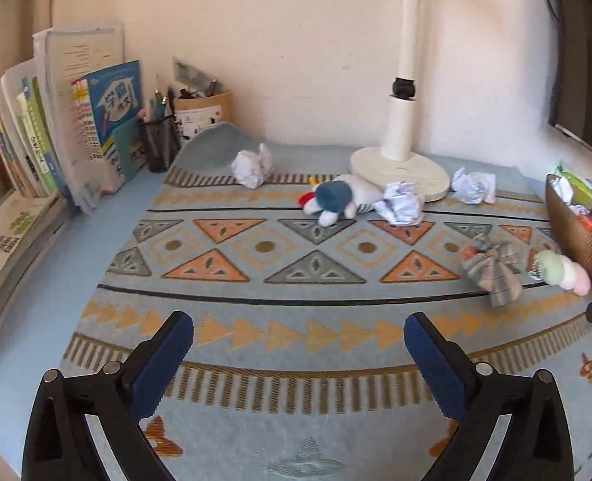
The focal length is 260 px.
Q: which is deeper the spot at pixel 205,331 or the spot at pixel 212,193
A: the spot at pixel 212,193
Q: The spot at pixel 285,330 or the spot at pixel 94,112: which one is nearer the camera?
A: the spot at pixel 285,330
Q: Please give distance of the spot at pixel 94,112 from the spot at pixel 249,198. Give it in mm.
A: 283 mm
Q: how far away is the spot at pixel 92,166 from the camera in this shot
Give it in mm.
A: 302 mm
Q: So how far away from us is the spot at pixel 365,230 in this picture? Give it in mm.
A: 265 mm
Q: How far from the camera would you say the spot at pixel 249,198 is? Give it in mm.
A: 315 mm
